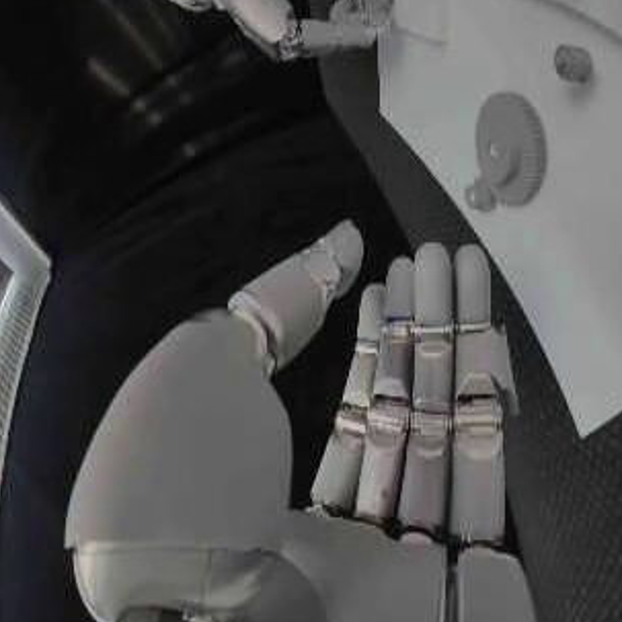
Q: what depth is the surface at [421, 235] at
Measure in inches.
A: 14.4 in
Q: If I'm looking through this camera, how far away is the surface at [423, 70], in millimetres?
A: 227 mm
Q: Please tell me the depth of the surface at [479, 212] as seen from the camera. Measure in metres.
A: 0.218 m
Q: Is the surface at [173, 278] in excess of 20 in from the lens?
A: Yes
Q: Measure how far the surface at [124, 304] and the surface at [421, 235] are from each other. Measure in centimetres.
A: 109.4 cm
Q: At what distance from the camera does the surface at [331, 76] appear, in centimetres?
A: 55.2 cm
